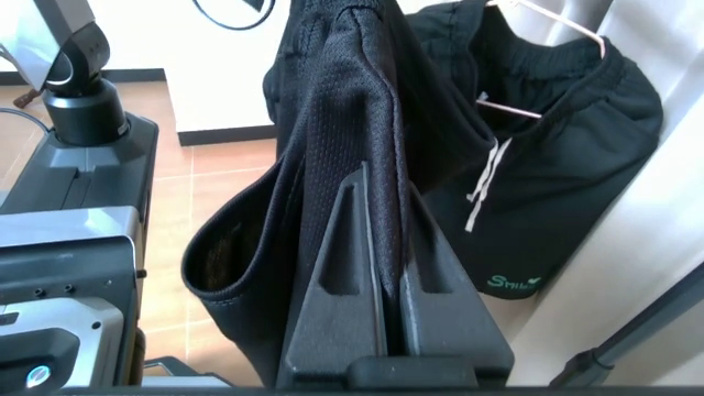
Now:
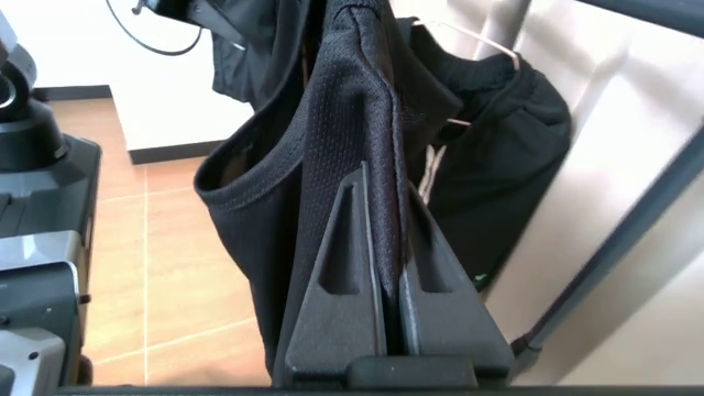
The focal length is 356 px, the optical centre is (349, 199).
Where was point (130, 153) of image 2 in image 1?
[179, 135]
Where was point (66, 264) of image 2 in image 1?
[126, 239]
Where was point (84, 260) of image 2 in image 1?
[141, 235]
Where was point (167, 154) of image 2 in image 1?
[213, 137]
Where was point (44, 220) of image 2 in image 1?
[107, 195]
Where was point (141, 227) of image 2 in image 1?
[187, 206]
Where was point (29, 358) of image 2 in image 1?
[92, 327]
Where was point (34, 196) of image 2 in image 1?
[98, 171]
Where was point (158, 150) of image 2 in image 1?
[205, 133]
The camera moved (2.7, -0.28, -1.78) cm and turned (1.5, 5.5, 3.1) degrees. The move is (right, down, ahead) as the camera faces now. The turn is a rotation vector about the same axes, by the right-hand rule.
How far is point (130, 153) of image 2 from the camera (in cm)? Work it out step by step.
Same point in image 1: (179, 135)
Lens distortion: small
With the camera's turn undone = (179, 135) rotated by (-1.5, -5.5, -3.1) degrees = (133, 152)
Disparity in x = 133 - 130 = 3 px, too small to triangulate
Depth by eye ≈ 168.0 cm
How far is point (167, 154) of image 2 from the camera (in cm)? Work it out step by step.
Same point in image 1: (213, 137)
Lens distortion: small
With the camera's turn undone = (213, 137) rotated by (-1.5, -5.5, -3.1) degrees = (170, 153)
Disparity in x = 170 - 167 = 3 px, too small to triangulate
Depth by eye ≈ 173.9 cm
